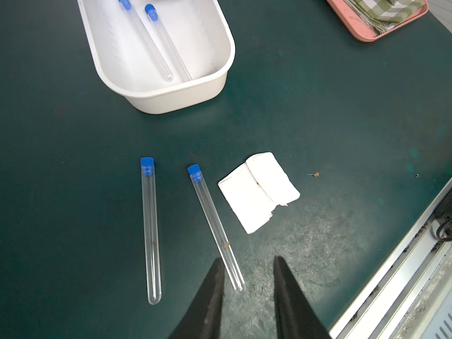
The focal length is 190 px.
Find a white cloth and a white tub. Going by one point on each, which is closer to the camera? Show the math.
White cloth: pixel (256, 187), depth: about 26.7 cm
White tub: pixel (193, 19), depth: about 32.2 cm
Compare the depths: 26.7 < 32.2
Closer: white cloth
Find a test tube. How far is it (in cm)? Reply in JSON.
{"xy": [193, 170], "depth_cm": 25.3}
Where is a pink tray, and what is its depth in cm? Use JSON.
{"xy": [363, 33], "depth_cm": 36.9}
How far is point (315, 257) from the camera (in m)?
0.257
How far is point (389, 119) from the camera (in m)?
0.333
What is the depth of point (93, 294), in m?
0.211
